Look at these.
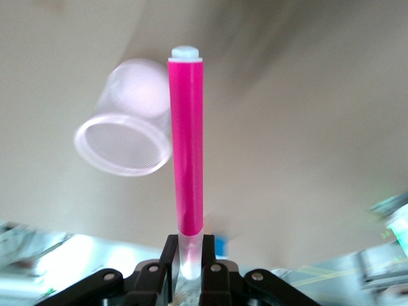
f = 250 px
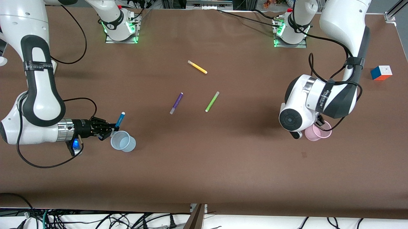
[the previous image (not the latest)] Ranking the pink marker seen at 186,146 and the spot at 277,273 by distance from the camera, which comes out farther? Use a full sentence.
Seen from the camera, of the pink marker seen at 186,146 and the spot at 277,273 the further one is the spot at 277,273.
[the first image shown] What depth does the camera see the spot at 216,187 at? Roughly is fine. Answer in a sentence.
The distance between the camera and the spot at 216,187 comes out to 0.49 m.
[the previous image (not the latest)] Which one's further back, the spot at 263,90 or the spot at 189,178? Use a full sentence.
Of the spot at 263,90 and the spot at 189,178, the more remote from the camera is the spot at 263,90.
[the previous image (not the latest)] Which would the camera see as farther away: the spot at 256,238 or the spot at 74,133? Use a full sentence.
Ranking the spot at 256,238 and the spot at 74,133 by depth, the farther comes out as the spot at 256,238.
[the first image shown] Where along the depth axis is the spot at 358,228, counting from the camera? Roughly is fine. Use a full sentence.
The camera is separated from the spot at 358,228 by 0.63 m.
